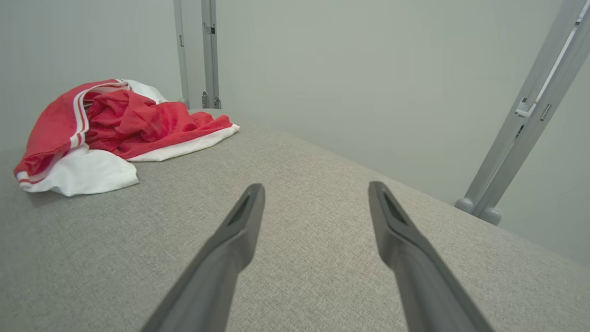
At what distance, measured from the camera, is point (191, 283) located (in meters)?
0.07

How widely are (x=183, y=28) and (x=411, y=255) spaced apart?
3.605 feet

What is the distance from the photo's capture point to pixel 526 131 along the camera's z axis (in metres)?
0.52

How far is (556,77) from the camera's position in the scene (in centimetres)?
46.6

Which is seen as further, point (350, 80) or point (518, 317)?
point (350, 80)

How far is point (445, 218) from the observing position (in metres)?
0.34

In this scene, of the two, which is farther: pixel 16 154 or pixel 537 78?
pixel 537 78

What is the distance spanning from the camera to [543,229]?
558mm

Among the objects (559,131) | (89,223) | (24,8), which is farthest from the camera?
(24,8)

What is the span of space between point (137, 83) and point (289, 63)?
457 millimetres

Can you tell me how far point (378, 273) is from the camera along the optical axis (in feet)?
0.80

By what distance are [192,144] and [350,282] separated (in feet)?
1.01

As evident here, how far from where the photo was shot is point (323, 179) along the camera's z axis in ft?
1.26

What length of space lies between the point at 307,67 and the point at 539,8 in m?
0.55

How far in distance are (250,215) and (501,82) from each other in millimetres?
651

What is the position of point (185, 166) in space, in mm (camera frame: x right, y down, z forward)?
(-154, 1, 375)

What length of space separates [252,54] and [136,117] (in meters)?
0.65

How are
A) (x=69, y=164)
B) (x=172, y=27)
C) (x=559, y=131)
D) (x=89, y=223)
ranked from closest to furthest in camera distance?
1. (x=89, y=223)
2. (x=69, y=164)
3. (x=559, y=131)
4. (x=172, y=27)

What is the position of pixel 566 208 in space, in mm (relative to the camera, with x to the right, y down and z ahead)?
(592, 93, 518)

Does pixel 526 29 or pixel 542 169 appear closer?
pixel 526 29

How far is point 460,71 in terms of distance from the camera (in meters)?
0.56

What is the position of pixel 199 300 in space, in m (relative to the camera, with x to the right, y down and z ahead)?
(-0.023, 0.032, 0.062)

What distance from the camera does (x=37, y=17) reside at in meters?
0.62
